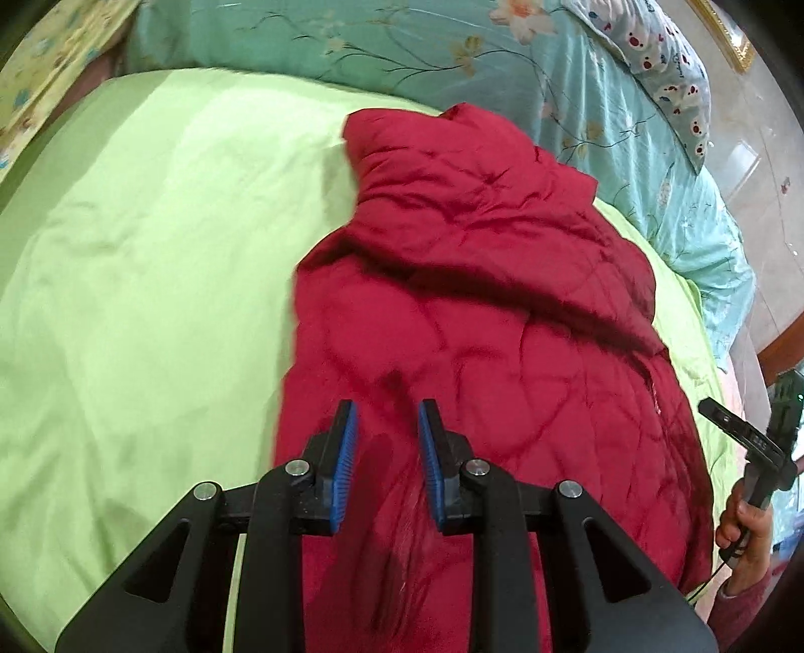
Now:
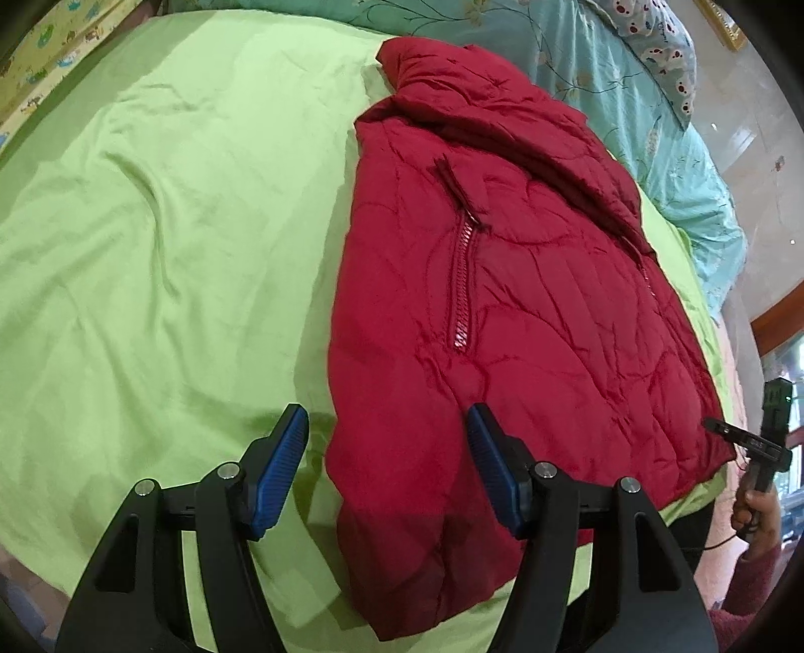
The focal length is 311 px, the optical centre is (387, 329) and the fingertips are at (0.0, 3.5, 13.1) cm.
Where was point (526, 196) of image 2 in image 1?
[517, 364]
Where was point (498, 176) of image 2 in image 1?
[481, 346]
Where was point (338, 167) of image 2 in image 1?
[268, 360]
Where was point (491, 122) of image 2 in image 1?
[476, 262]
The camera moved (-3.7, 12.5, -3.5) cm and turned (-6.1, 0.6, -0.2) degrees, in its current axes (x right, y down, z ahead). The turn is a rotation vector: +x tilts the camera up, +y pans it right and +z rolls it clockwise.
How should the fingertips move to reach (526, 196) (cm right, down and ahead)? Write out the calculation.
In image 1: (517, 364)
Lens distortion: too large to triangulate
Depth by eye ≈ 24.6 cm
Right of the camera ≈ 12.8 cm
Down from the camera ≈ -12.2 cm
Offset = (right, down, depth) - fingertips = (12.8, -12.2, 24.6) - (0.0, 3.5, 13.1) = (12.8, -15.7, 11.5) cm
Would the fingertips close on that exact spot? no
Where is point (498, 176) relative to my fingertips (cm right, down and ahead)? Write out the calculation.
In image 1: (481, 346)
Lens distortion: too large to triangulate
Depth by eye ≈ 24.1 cm
Right of the camera ≈ 9.9 cm
Down from the camera ≈ -13.7 cm
Offset = (right, down, depth) - fingertips = (9.9, -13.7, 24.1) - (0.0, 3.5, 13.1) = (9.9, -17.2, 11.0) cm
Would the fingertips close on that exact spot? no
